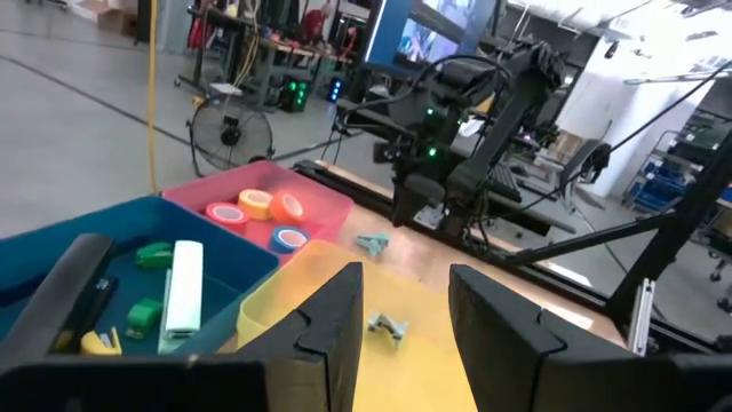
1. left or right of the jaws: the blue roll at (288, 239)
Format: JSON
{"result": "left"}
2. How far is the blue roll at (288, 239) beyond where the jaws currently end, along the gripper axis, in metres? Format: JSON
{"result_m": 0.391}
